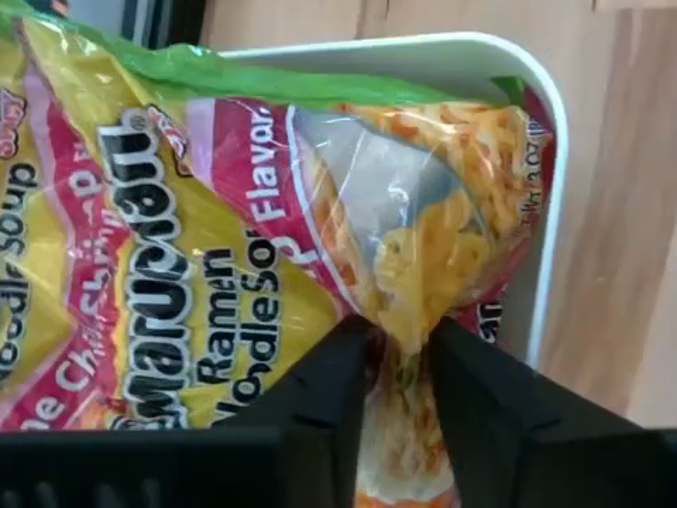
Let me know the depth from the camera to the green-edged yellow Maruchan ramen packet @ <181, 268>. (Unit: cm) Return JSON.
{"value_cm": 11.4}
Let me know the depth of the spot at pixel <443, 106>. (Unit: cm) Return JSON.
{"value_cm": 9.0}
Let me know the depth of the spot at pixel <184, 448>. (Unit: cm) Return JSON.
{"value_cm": 3.5}
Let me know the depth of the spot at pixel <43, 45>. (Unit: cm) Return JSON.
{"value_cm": 11.0}
